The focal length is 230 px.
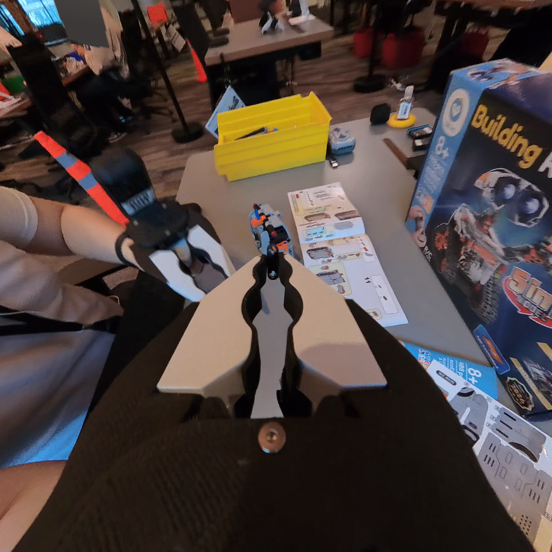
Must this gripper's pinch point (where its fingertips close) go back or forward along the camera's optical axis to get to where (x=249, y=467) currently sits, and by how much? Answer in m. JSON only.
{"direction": "back", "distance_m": 0.107}

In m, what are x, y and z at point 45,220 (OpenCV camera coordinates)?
(-0.399, -0.096, 0.401)

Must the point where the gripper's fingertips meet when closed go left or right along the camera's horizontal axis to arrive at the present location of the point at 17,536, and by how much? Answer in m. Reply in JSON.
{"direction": "left", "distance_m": 0.214}

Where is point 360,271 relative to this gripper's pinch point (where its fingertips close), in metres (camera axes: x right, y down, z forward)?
(0.142, 0.006, 0.231)

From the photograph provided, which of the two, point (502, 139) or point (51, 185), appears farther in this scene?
point (51, 185)

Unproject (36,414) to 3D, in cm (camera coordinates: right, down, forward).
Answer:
(-30.6, 17.7, 29.5)

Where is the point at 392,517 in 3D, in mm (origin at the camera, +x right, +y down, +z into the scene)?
(20, 42, 40)

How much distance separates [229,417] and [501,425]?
328mm

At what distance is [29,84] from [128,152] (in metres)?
2.34

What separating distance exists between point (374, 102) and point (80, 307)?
319.3 cm

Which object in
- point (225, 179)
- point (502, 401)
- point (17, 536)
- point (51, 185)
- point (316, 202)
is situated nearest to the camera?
point (17, 536)

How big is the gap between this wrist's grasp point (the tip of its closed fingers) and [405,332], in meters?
0.26

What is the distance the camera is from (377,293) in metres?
0.36

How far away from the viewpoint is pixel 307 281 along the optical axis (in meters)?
0.11

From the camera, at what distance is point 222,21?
2.39 meters

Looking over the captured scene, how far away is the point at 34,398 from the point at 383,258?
53.1cm

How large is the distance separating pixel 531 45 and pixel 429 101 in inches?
31.53

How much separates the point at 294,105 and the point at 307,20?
1.55 metres

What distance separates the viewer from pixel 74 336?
35.0cm

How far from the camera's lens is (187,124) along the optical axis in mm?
2777

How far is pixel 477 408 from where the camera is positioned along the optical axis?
251 millimetres

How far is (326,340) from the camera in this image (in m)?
0.08

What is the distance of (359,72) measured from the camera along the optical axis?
315.9 centimetres

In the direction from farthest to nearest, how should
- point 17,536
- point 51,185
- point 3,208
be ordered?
point 51,185, point 3,208, point 17,536

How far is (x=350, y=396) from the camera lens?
2.44 inches

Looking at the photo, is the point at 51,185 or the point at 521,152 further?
the point at 51,185

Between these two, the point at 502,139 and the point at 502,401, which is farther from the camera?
the point at 502,401
